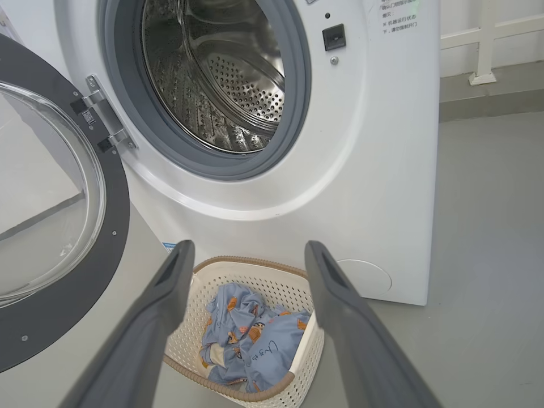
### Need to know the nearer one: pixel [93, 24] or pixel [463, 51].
Pixel [93, 24] is closest.

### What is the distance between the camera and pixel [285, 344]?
38.6 centimetres.

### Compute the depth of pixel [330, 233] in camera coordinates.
I'd say 44.0 centimetres.

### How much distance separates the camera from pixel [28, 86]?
I'd say 32.3 centimetres.

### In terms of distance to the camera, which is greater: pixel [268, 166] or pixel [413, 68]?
The farther one is pixel [268, 166].

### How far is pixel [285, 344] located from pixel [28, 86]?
About 49.1 centimetres, straight-line.

